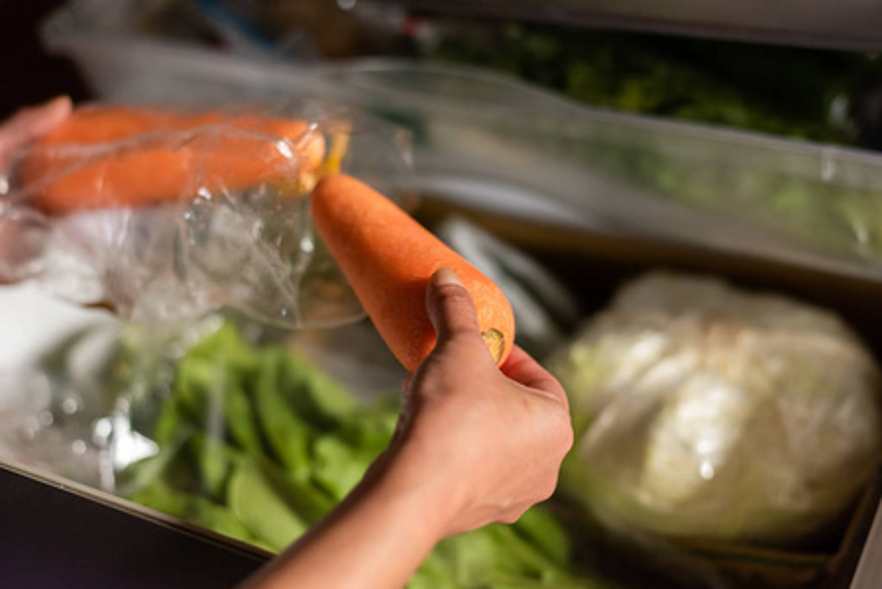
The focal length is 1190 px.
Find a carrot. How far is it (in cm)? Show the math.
Position in the image: (156, 158)
Edges: (18, 169), (321, 142)
Size in pixels = √((321 - 18)² + (169 - 142)²) = 304 px
Actual size ≈ 16.0 cm
Depth = focal length × actual size / size in pixels = 1190 × 16.0 / 304 = 62.6 cm
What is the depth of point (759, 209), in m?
0.738
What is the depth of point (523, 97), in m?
0.804
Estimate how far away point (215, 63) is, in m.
0.859
